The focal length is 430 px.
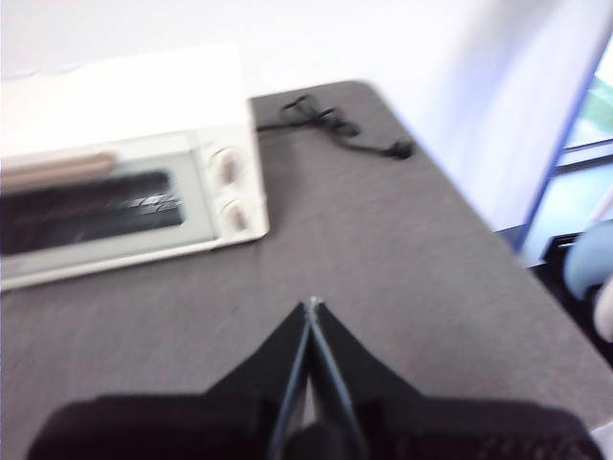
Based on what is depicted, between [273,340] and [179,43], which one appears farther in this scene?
[179,43]

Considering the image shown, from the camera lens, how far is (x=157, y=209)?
516 millimetres

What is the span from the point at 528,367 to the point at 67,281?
568mm

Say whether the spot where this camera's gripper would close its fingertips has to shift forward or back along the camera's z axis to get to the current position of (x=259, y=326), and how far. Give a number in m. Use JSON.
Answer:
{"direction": "forward", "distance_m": 0.390}

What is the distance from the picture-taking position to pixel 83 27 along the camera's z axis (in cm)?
73.6

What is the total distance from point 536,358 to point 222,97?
453 mm

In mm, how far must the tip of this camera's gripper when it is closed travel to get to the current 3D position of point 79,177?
396

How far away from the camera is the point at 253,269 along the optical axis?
57.5cm

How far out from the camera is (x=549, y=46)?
3.457 ft

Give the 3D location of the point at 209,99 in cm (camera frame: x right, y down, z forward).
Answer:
(-11.9, -14.7, 49.1)

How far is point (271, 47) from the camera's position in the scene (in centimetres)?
85.6

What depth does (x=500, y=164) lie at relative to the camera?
1.295m

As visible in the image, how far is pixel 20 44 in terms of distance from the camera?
0.723 m

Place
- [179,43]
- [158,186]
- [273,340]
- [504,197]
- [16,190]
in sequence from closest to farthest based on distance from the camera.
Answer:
[273,340] < [16,190] < [158,186] < [179,43] < [504,197]

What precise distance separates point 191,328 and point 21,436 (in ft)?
0.624

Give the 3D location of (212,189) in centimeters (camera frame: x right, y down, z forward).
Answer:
(-12.0, -4.6, 50.7)

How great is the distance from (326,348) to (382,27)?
92.2 centimetres

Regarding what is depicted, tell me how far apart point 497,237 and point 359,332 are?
0.252 metres

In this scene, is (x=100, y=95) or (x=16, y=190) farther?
(x=100, y=95)

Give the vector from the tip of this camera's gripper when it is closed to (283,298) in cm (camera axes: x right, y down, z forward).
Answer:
(-4.0, 5.8, 41.8)

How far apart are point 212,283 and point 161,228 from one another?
9.4cm

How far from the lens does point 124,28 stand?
2.480 feet

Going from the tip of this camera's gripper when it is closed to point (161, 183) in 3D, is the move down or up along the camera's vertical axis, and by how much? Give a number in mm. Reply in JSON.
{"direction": "up", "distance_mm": 81}

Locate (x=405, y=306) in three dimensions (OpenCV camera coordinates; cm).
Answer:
(11.1, 9.5, 52.6)

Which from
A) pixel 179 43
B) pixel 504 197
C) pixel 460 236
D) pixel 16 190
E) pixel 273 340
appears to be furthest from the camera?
pixel 504 197

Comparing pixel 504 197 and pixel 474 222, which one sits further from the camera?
pixel 504 197

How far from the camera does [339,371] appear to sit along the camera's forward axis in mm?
89
